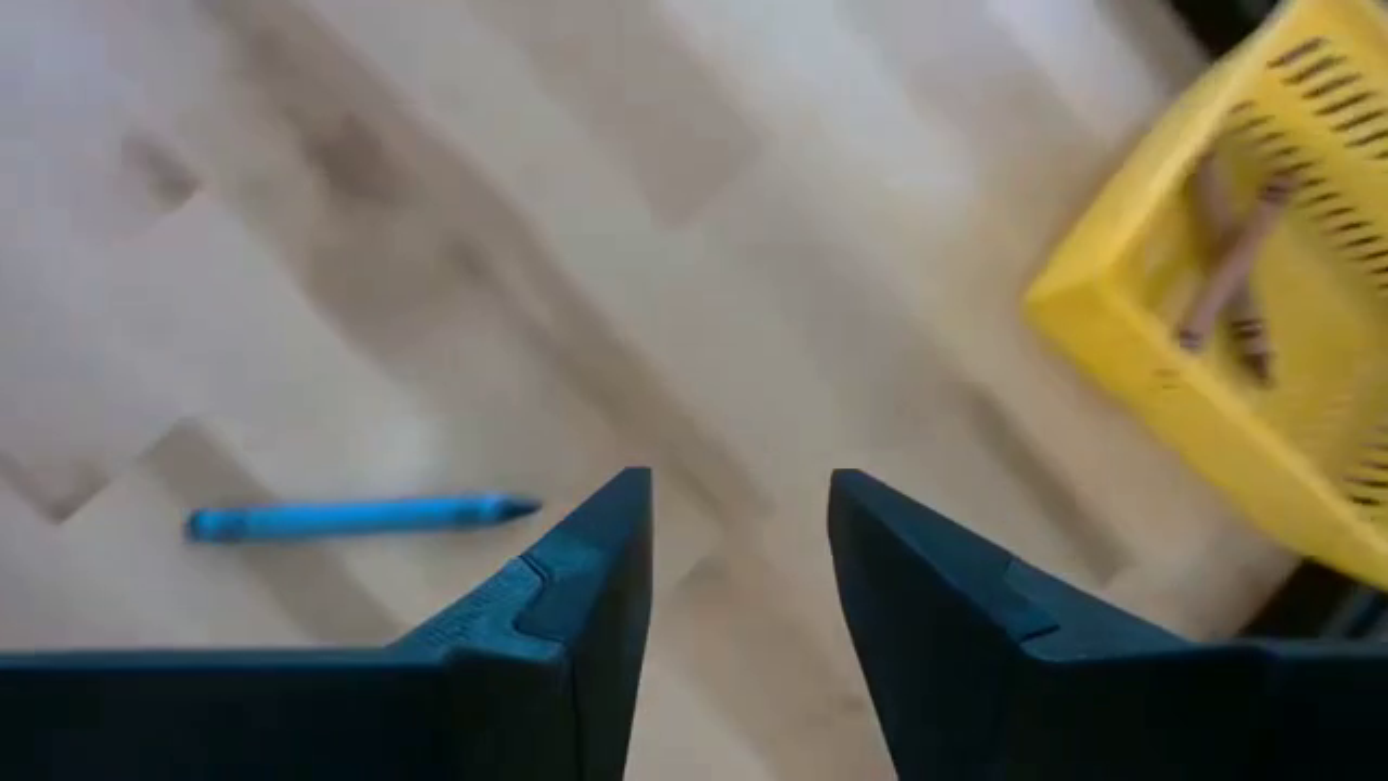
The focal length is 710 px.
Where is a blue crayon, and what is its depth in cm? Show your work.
Position in the image: (445, 513)
Edge pixels: (187, 527), (537, 507)
Span in the image = sqrt((537 - 187)^2 + (527 - 507)^2) = 351 px
Actual span: about 9.1 cm
Depth = focal length * actual span / span in the image = 710 * 9.1 / 351 = 18.4 cm
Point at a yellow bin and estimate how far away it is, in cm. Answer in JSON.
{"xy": [1284, 107], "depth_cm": 21.8}
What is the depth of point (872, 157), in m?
0.222
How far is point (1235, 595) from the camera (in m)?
0.238
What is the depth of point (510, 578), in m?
0.070
